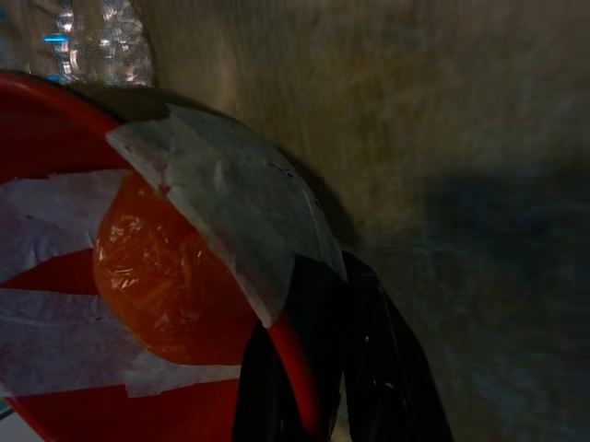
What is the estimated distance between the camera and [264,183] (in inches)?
3.08

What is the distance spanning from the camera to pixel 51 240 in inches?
5.46

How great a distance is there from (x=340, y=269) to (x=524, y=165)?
0.047 meters

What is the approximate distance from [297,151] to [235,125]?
0.029 metres

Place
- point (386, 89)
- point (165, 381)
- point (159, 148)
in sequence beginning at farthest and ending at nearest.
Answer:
point (165, 381)
point (386, 89)
point (159, 148)

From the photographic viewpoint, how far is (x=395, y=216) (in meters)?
0.104

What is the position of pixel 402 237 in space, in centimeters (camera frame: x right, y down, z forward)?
(3.0, 0.4, 10.5)

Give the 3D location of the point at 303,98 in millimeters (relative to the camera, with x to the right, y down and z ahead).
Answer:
(2, -36, 107)

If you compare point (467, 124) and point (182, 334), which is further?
point (182, 334)

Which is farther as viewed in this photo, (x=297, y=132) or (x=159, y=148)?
(x=297, y=132)

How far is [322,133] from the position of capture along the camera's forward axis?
108 mm

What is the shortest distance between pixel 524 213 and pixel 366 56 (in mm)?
53

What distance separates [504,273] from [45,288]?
0.529ft

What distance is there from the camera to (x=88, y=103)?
0.064 meters

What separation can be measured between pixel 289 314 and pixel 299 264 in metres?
0.011

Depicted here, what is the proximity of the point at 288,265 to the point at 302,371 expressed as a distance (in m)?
0.019

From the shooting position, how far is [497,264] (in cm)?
9.2

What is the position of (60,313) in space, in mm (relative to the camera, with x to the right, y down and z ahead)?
(-96, 37, 148)

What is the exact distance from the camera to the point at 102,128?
62 mm

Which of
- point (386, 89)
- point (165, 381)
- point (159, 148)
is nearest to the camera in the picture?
point (159, 148)

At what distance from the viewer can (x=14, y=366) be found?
135mm

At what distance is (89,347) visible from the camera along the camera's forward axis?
0.151 metres

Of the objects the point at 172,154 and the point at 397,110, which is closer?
the point at 172,154
